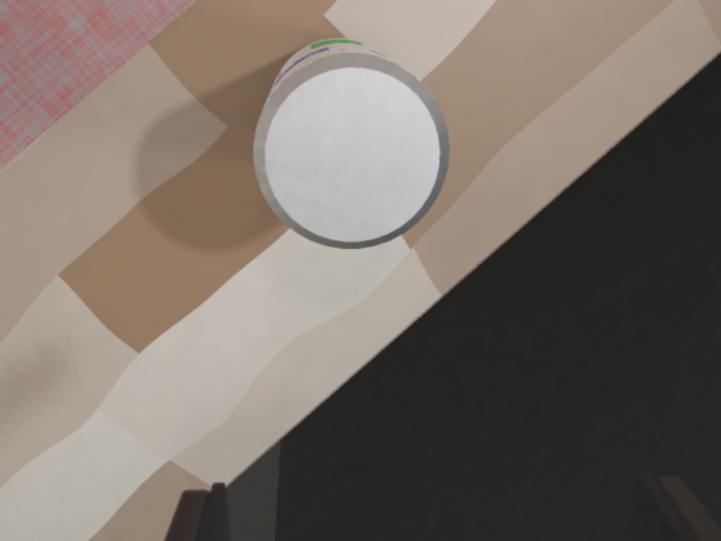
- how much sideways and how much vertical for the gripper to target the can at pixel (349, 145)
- Slide 9 millimetres left and 24 millimetres up.
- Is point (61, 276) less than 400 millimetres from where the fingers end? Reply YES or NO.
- YES
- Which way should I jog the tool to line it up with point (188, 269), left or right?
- For point (188, 269), it's left.
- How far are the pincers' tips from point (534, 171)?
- The gap is 297 millimetres.
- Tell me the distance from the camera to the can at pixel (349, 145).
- Its depth is about 238 millimetres.
